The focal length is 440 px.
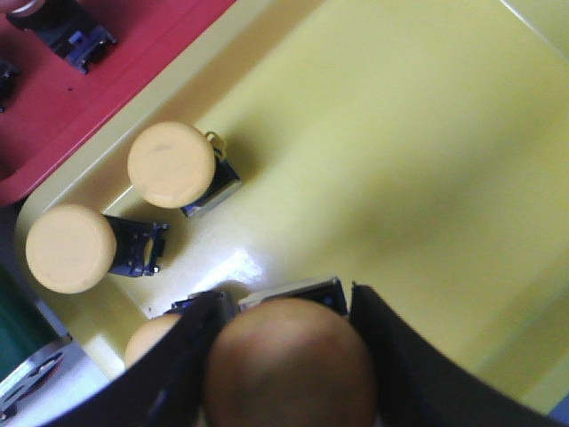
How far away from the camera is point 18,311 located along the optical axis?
8.13 inches

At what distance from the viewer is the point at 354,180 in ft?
0.872

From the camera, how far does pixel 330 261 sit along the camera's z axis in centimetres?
26.3

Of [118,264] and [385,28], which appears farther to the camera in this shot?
[385,28]

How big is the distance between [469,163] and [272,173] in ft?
0.387

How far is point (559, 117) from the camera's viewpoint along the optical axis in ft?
0.859

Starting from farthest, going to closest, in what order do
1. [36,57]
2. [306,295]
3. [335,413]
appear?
[36,57] → [306,295] → [335,413]

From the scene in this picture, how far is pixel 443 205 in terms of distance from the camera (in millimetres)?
261

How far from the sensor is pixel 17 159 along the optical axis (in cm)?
28.1

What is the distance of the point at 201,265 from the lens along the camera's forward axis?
0.268 m

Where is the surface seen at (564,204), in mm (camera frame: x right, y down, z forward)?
(164, 1, 257)

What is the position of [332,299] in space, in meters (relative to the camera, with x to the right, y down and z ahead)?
(0.016, 0.031, 0.140)

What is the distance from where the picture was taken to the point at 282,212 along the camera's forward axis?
26.7cm

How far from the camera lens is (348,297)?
10.23 inches

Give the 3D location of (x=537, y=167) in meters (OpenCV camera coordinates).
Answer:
(0.150, -0.021, 0.259)

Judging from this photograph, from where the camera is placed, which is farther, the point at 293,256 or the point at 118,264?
the point at 293,256

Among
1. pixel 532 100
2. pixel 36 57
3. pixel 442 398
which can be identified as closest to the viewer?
pixel 442 398

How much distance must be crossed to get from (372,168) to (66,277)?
0.174 metres

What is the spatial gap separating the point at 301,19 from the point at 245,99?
60 millimetres

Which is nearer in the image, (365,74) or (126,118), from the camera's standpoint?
(126,118)

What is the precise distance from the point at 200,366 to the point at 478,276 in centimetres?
21.3

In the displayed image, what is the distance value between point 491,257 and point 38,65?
0.307 m

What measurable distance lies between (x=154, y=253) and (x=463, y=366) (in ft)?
0.614
